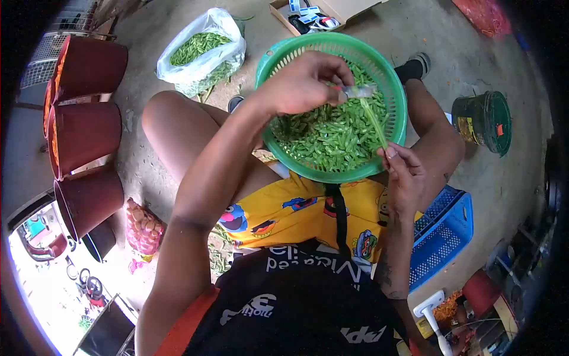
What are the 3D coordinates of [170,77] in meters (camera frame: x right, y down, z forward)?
(-0.444, -0.411, 0.539)

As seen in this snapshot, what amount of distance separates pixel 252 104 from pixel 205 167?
0.355ft

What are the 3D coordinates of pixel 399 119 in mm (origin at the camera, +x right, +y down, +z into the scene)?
(247, -129, 310)

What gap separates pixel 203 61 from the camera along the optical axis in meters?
0.512

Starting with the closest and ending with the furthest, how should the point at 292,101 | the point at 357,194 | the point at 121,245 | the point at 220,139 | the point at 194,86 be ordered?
the point at 292,101 → the point at 220,139 → the point at 357,194 → the point at 194,86 → the point at 121,245

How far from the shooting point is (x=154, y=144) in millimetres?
279

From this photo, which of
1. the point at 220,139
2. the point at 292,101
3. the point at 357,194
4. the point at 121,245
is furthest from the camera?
the point at 121,245

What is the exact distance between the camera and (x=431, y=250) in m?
0.673

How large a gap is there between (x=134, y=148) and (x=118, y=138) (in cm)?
25.7

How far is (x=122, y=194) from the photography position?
3.208 feet

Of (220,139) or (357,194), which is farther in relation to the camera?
(357,194)

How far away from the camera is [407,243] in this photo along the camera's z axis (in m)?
0.267

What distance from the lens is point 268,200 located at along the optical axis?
1.205 feet

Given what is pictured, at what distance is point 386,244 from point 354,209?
11.5cm

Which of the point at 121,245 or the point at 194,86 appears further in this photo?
the point at 121,245

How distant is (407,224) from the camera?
25.4 centimetres

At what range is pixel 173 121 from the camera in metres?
0.285

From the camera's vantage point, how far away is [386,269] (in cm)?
29.7

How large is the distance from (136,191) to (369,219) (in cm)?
130.3

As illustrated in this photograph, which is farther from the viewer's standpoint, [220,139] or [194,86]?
[194,86]

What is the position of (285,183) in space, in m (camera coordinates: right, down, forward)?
(0.007, 0.006, 0.403)

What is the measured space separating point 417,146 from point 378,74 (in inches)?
7.91

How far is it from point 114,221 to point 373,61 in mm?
2014
